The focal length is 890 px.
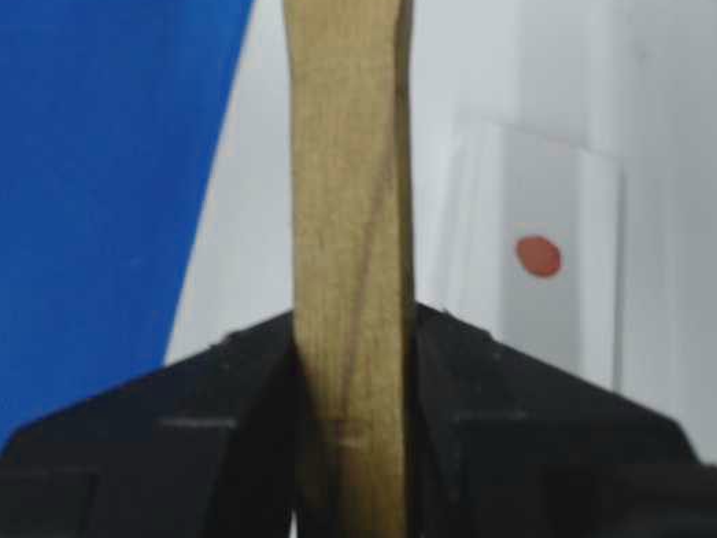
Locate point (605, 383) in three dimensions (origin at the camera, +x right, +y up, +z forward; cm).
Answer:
(7.8, -3.6, 28.0)

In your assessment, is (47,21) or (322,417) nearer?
(322,417)

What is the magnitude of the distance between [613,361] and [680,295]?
4.4 cm

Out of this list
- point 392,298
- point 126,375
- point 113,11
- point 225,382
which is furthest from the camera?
point 113,11

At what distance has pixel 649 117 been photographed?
352mm

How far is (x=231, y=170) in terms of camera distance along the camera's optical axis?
0.967 ft

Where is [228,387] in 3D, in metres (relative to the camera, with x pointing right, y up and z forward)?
(-0.015, -0.013, 0.101)

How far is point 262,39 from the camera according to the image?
31.8cm

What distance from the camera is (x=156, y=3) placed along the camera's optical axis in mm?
319

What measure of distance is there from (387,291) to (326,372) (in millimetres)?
15

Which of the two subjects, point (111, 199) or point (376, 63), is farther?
point (111, 199)

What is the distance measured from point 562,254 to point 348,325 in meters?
0.181

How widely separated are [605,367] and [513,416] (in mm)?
203

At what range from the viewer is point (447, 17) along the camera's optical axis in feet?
1.134

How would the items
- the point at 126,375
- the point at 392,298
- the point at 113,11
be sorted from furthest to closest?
1. the point at 113,11
2. the point at 126,375
3. the point at 392,298

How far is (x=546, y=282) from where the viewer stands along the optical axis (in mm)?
288

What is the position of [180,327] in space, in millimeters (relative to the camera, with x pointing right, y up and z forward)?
(-54, -18, 270)

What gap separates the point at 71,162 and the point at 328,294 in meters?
0.185

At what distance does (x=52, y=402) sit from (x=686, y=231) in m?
0.231

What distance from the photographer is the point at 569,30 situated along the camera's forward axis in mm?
359

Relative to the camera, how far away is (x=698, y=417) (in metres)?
0.304

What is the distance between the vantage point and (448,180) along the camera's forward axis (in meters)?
0.312

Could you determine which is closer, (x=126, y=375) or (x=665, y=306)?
(x=126, y=375)
